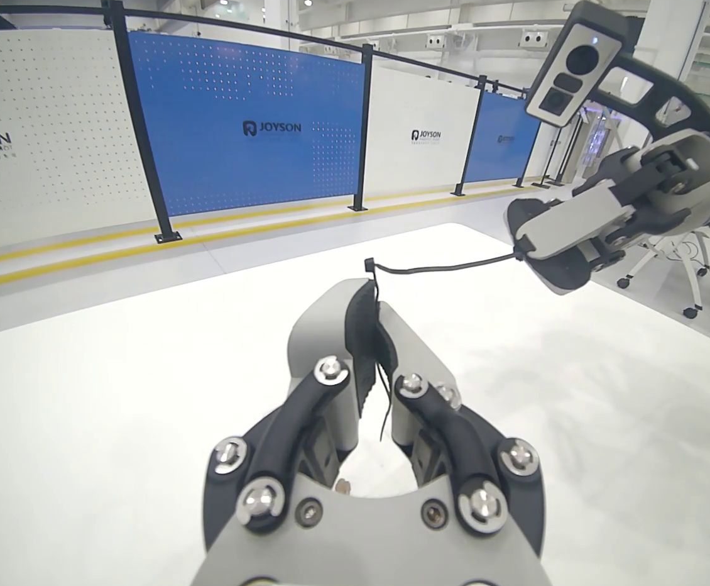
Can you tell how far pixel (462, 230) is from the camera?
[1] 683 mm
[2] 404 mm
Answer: [1]
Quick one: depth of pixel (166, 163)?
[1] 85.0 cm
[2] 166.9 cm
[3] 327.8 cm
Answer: [2]
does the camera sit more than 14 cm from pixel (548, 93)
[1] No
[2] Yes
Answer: [2]
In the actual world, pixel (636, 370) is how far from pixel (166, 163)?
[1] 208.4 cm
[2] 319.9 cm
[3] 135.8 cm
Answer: [1]
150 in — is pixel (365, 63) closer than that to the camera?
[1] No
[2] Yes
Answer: [2]
